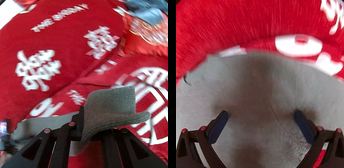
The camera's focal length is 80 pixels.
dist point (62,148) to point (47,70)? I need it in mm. The distance is about 309 millimetres.
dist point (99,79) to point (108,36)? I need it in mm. The distance is about 247 millimetres.
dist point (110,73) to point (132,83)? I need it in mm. The distance is about 101 millimetres.
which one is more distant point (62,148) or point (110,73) Point (110,73), I'd say.
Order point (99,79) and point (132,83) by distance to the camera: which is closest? Pretty sure it's point (132,83).
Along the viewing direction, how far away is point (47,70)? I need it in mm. Around 304 millimetres.
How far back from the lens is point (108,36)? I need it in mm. 350 millimetres or so.
